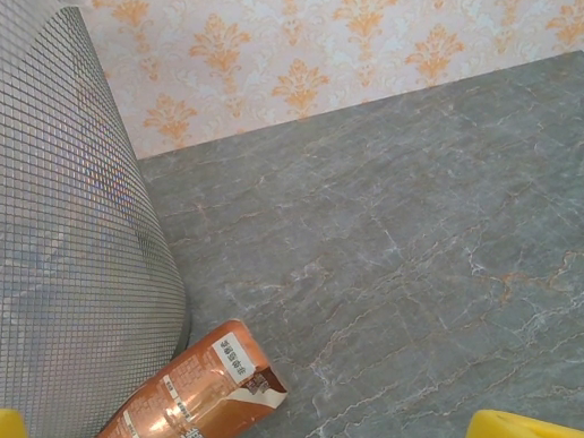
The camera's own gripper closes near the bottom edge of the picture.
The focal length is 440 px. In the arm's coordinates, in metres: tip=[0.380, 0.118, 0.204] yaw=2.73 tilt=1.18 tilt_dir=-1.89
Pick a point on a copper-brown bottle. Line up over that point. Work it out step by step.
Copper-brown bottle: pixel (179, 422)
Spot straight below the gripper: below the picture
Error right in the picture ≈ -0.069 m
Error up in the picture ≈ 0.058 m
Picture right, in the arm's axes = (cos(yaw), sin(yaw)) = (cos(2.73), sin(2.73)) = (-0.916, 0.400)
Picture up, in the arm's axes = (-sin(yaw), cos(yaw)) = (-0.400, -0.916)
Move = error right × picture right + error up × picture up = -0.069 × (-0.916, 0.400) + 0.058 × (-0.400, -0.916) = (0.040, -0.081) m
Target = tip + move = (0.380, 0.118) + (0.040, -0.081) = (0.420, 0.037) m
Distance to move = √(0.040² + (-0.081)²) = 0.090 m
Lined up already (within 0.02 m)? 0.090 ≥ 0.02, so no
